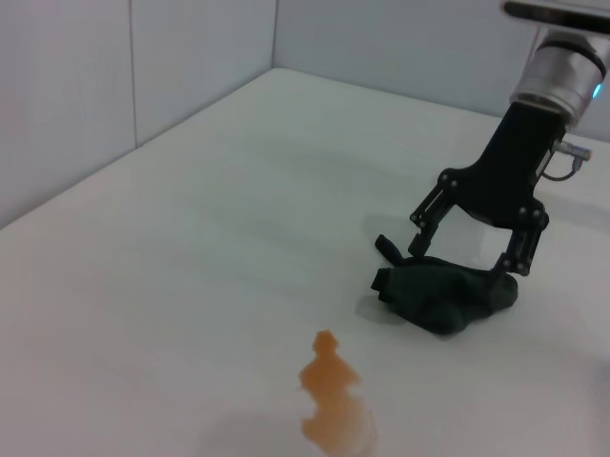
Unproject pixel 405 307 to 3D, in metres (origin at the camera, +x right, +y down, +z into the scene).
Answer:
(0.085, 0.061, 0.465)

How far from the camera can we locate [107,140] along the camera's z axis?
2.036 ft

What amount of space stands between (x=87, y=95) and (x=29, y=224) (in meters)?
0.139

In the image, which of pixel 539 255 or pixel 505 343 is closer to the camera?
pixel 505 343

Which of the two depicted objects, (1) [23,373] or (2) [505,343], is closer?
(1) [23,373]

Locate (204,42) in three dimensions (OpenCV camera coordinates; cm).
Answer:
(-12.0, -24.2, 74.6)

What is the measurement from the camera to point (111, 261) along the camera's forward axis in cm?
49.6

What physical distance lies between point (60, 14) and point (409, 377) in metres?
0.419

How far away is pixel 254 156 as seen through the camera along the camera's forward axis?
698 mm

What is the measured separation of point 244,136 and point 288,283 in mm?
298

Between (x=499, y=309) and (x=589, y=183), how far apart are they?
34.8cm

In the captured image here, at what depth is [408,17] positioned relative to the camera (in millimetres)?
879

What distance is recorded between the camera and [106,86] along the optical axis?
593mm

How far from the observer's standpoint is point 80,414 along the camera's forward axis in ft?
1.201

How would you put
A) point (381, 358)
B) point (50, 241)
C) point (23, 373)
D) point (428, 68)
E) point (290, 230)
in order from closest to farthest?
point (23, 373) < point (381, 358) < point (50, 241) < point (290, 230) < point (428, 68)

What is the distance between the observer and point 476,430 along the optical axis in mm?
394

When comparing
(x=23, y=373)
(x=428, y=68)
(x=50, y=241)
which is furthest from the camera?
(x=428, y=68)

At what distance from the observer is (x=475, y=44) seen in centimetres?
87.0

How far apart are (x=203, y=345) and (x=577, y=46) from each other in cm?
36.9

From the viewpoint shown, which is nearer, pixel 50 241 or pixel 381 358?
pixel 381 358

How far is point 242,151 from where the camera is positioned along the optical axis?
0.703 metres

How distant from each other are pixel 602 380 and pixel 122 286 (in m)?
0.383

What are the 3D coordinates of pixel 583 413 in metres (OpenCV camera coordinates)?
(0.204, 0.131, 0.419)
